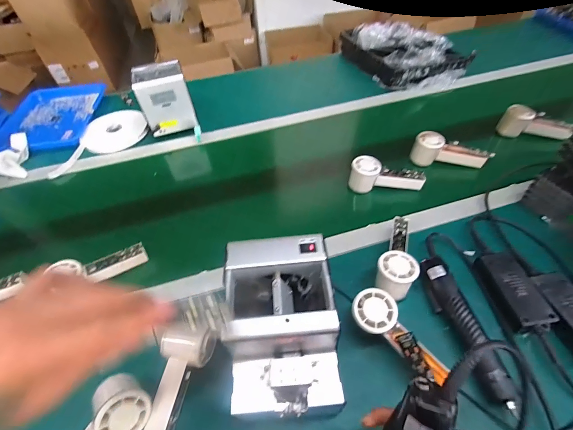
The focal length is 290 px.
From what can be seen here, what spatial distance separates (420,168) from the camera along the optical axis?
687mm

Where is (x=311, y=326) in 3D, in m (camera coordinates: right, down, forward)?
(0.026, 0.114, 0.300)

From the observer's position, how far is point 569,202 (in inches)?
19.69

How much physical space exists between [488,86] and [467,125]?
505 mm

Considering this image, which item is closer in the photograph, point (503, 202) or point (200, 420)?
point (200, 420)

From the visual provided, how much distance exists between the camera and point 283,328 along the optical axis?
0.302 meters

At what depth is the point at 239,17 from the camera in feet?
7.883

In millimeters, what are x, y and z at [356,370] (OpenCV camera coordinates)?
(95, 210, 396)

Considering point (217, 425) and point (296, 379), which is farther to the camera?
point (217, 425)

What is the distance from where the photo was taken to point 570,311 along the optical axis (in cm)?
40.1

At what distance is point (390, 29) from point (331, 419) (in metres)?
1.243

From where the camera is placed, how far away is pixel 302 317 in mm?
304

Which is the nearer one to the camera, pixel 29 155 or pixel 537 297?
pixel 537 297

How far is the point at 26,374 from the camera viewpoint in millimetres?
185

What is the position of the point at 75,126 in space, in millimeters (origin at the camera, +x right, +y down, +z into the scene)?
(-618, -259, 856)

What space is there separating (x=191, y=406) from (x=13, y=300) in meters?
0.277

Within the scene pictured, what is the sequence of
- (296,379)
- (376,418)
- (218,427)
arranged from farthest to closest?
(218,427), (296,379), (376,418)

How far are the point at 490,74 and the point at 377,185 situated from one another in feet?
2.198

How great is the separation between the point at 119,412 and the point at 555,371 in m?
0.542

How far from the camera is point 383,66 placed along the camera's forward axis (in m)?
0.897

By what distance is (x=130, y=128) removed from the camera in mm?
852

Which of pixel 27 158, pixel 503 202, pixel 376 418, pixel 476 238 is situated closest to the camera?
pixel 376 418

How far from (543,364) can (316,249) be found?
34.6 centimetres
